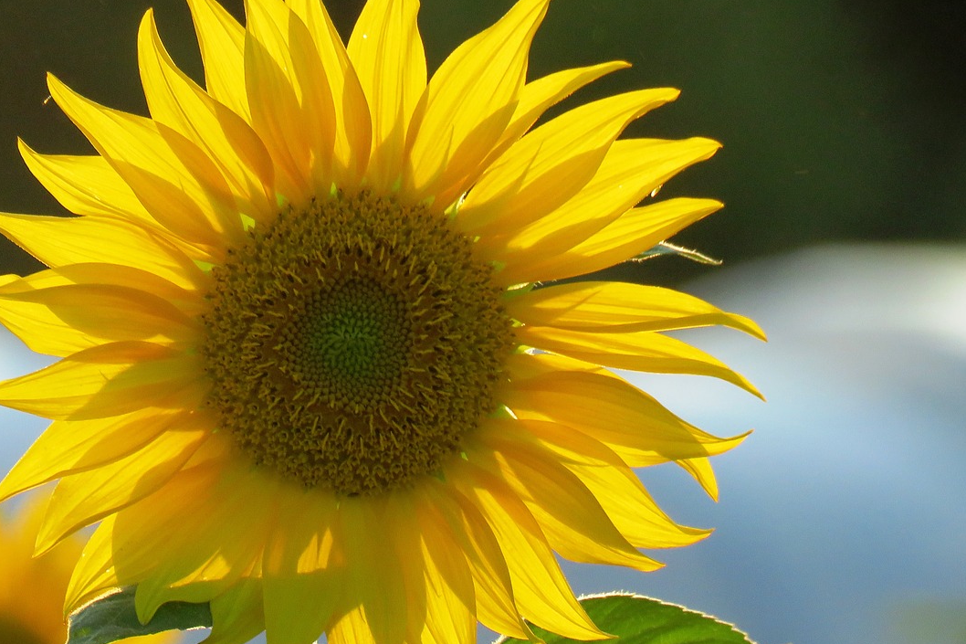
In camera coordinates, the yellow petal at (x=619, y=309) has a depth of 44.7 centimeters.
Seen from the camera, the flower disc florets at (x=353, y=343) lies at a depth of 48.1 centimeters.
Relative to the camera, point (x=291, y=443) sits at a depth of 46.6 centimeters.
